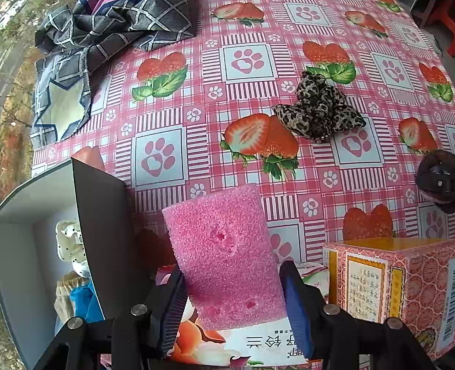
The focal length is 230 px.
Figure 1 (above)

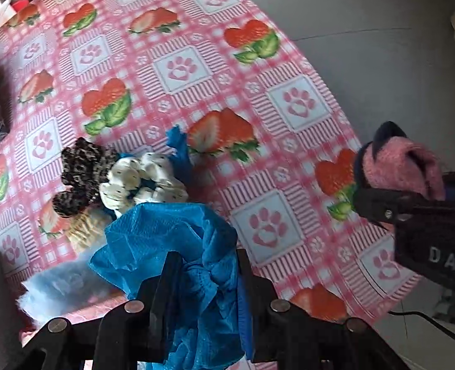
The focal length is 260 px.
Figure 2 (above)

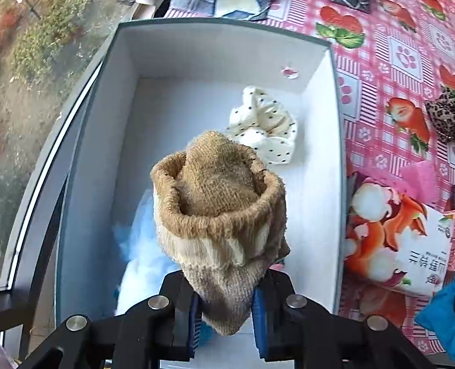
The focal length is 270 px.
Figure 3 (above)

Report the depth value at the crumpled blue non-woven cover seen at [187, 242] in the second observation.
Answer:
11.9 cm
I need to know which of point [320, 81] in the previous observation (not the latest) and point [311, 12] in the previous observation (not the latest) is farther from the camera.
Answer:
point [311, 12] in the previous observation (not the latest)
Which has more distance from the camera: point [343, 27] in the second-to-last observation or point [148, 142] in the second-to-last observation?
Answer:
point [343, 27] in the second-to-last observation
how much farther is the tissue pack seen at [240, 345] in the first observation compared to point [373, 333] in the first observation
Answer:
10.1 cm
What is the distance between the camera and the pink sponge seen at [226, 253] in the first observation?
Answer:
10.9 cm
